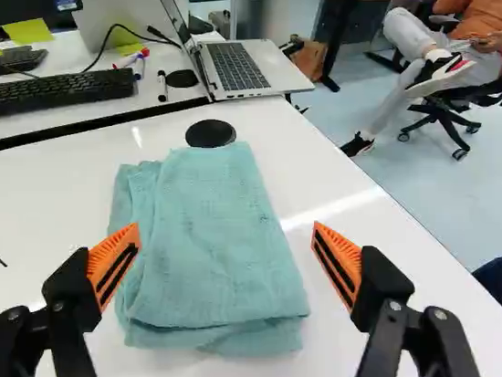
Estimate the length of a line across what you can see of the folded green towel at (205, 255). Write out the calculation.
Physical span ≈ 26.1 cm
Edges: (191, 147), (218, 354)
Apparent span = √((218 - 191)² + (354 - 147)²) = 209 px
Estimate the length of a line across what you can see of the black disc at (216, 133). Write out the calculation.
Physical span ≈ 9.0 cm
Edges: (185, 133), (235, 133)
Apparent span = 235 - 185 = 50 px
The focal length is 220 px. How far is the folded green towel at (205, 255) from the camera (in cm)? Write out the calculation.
Depth = focal length × physical span / apparent span = 220 × 26.1 / 209 = 27.5 cm
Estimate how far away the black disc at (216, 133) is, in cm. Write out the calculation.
Depth = focal length × physical span / apparent span = 220 × 9.0 / 50 = 39.6 cm
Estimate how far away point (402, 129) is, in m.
1.536
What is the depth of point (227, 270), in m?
0.222
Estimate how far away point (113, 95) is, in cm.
45.7
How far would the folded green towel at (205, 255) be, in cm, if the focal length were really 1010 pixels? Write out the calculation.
Depth = focal length × physical span / apparent span = 1010 × 26.1 / 209 = 126.1 cm
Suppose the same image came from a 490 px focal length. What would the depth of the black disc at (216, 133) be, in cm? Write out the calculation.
Depth = focal length × physical span / apparent span = 490 × 9.0 / 50 = 88.2 cm
